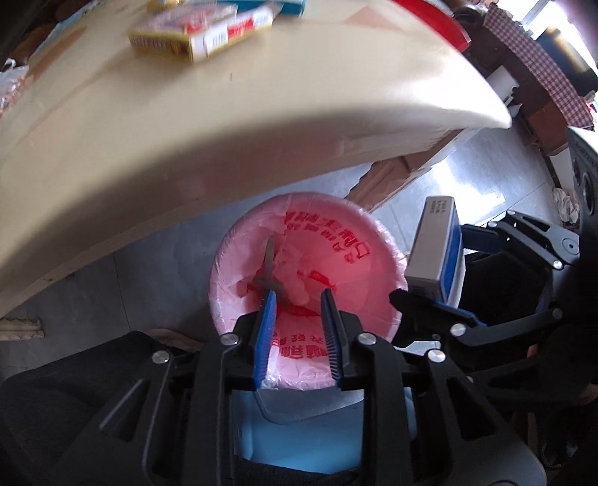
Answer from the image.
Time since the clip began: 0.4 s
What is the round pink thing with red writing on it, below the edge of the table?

It looks like a bin lined with a pink plastic bag.

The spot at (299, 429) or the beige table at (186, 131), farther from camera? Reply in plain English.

The spot at (299, 429) is further away.

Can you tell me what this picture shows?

A black gripper with blue-edged fingers points down at a pink-lined bin beside a glossy beige table, while another black gripper at the right is next to a small white and blue box.

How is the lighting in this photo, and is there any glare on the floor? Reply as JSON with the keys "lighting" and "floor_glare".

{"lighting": "uneven, with bright light at the upper right and darker areas near the bottom", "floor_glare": true}

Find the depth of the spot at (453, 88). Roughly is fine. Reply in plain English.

About 145 mm from the camera.

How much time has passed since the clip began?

0.4 seconds have passed since the clip began.

